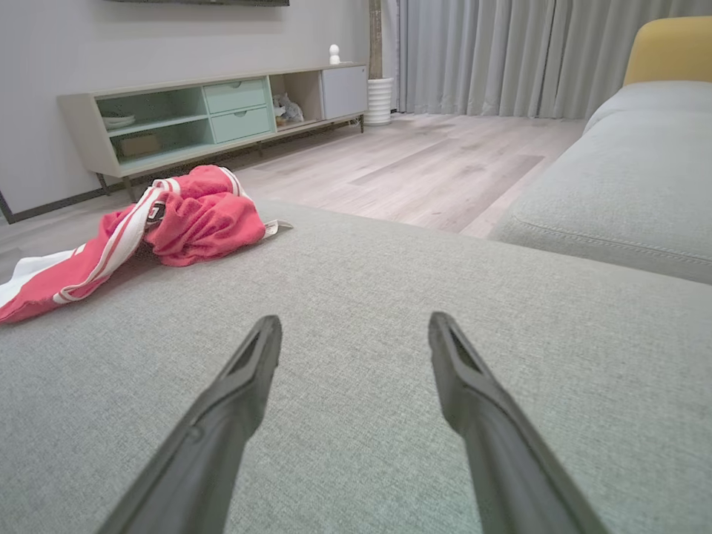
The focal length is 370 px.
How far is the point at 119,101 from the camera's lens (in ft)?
6.183

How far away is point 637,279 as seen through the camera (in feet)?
1.010

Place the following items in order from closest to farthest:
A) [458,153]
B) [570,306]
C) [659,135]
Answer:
[570,306] → [659,135] → [458,153]

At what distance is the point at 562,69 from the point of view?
118.30 inches

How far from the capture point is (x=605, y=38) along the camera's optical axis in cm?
277.9

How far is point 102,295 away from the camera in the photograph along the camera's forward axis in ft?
1.089

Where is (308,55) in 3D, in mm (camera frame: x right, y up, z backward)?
(-359, 1593, -2875)

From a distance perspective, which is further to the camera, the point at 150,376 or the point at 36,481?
the point at 150,376

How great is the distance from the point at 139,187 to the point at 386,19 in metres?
2.734

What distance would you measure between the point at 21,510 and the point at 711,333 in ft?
1.378

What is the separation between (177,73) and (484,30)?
2.519 metres

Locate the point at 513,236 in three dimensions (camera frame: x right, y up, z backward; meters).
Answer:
(0.231, 0.043, -0.545)

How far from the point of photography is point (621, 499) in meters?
0.142

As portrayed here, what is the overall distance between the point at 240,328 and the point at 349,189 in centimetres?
158.8

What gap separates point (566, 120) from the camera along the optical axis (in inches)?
117.61

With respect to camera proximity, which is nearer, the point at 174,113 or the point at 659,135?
the point at 659,135

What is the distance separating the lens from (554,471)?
6.4 cm

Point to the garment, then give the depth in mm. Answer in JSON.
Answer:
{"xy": [171, 230], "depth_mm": 350}
